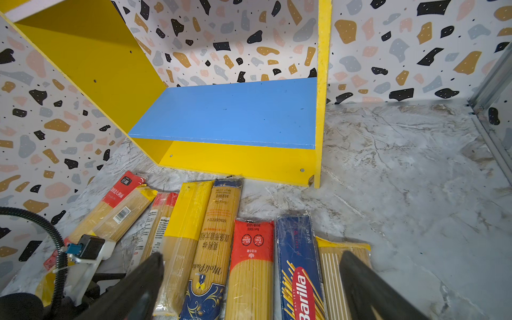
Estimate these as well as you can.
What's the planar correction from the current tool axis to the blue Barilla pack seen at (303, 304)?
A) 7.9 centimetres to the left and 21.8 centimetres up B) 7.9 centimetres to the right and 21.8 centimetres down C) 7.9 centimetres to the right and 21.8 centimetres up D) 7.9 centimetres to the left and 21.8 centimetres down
B
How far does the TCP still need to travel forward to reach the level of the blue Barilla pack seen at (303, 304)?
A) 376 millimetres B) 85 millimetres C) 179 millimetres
B
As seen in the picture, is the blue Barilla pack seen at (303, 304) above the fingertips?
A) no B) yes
A
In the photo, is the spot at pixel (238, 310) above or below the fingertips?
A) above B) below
B
